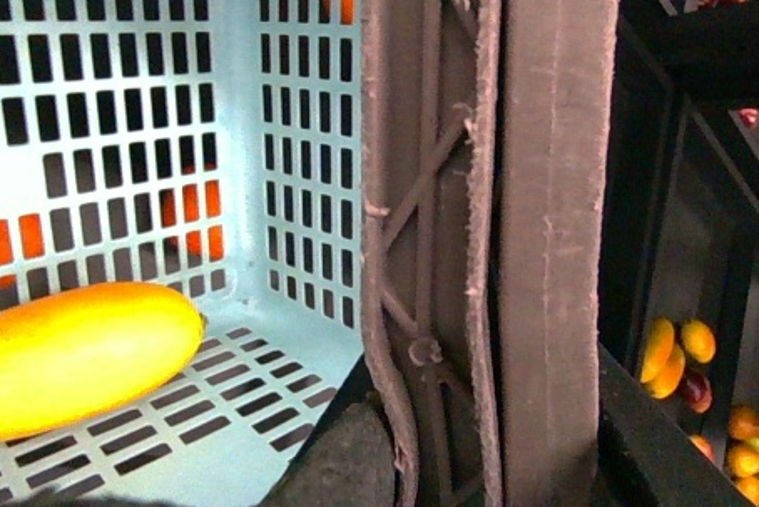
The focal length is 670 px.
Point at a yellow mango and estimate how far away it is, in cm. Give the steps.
Pixel: (47, 362)
Edge pixels: (31, 301), (71, 423)
Size in pixels = sqrt((71 - 31)^2 + (423 - 301)^2) = 128 px
Physical size: about 5.7 cm
Depth = focal length * physical size / size in pixels = 670 * 5.7 / 128 = 29.8 cm
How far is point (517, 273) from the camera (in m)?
0.073
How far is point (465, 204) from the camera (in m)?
0.078
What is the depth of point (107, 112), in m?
0.334
